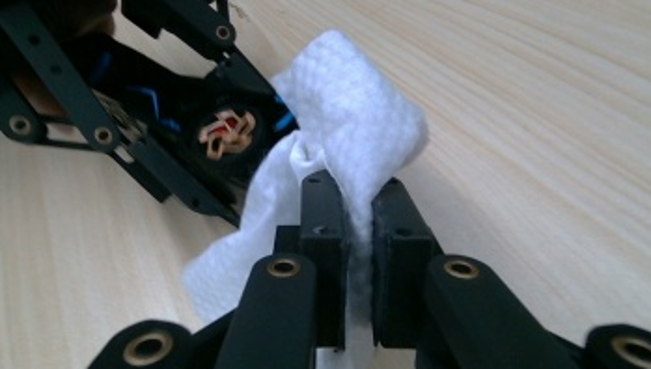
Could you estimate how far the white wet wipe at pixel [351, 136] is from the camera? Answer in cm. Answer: 9.6 centimeters.
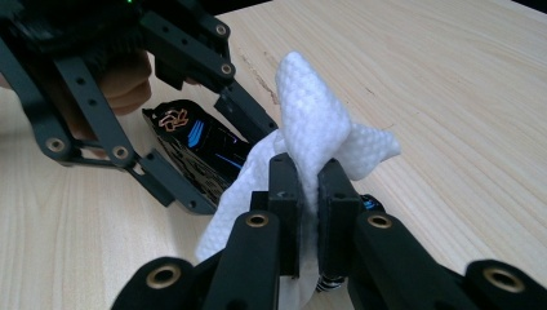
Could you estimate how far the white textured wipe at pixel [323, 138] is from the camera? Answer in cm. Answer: 9.3 centimeters.
